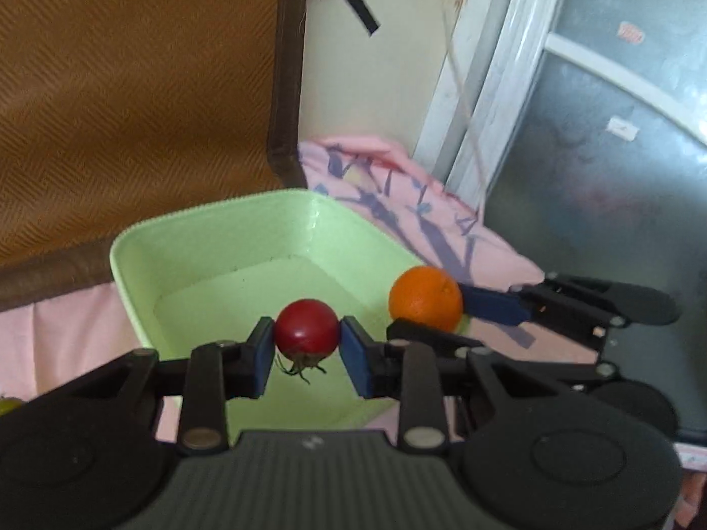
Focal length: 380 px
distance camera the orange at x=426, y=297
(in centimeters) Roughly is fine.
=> 18 cm
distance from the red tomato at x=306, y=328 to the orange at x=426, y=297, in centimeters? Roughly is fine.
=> 8 cm
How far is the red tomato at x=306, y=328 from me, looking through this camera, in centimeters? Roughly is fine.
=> 14 cm
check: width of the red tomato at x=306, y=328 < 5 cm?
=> yes
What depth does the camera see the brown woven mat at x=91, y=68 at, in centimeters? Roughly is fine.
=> 23 cm
